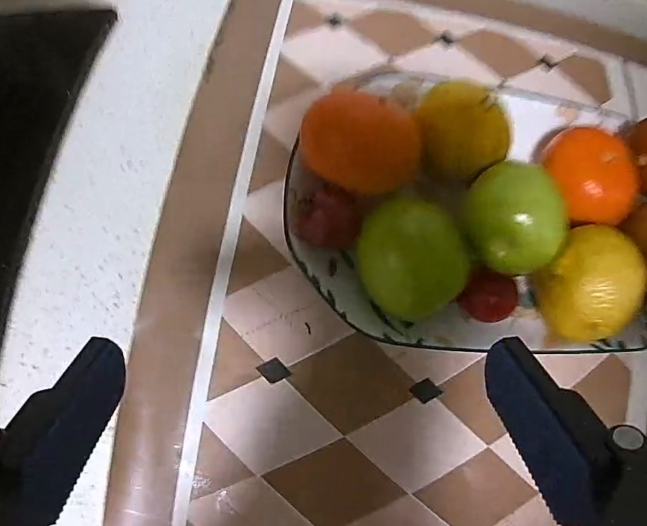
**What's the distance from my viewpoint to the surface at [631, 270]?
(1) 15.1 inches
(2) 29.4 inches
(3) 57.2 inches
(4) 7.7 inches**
4

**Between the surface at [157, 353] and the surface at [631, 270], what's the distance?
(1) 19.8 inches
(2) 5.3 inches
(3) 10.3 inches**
3

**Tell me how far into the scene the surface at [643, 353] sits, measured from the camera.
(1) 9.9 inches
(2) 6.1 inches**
1

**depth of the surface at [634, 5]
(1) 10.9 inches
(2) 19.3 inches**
1

